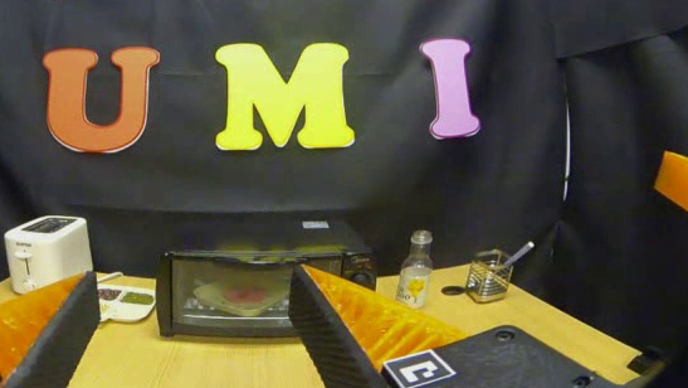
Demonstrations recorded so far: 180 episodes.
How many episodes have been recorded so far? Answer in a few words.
180 episodes.

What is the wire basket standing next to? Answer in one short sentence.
The wire basket is standing on the table next to a clear bottle.

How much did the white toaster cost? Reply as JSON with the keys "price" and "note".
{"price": null, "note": "The photo doesn't show what the toaster cost."}

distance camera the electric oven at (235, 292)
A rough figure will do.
23 inches

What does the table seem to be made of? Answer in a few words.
Light-coloured wood.

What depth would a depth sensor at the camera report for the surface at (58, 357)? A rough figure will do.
4 inches

